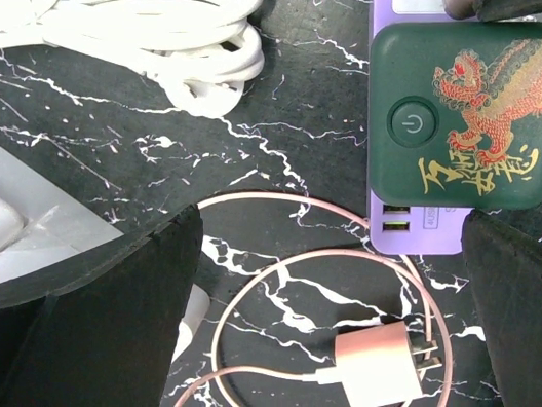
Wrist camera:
Cropping away the upper part of the picture bit by bit, which of the purple power strip or the green dragon-printed block at pixel (x=468, y=77) is the last to remain?
the green dragon-printed block
Drag the purple power strip horizontally toward the nearest side edge of the frame. Which of its sides is at the back, left or right?
left
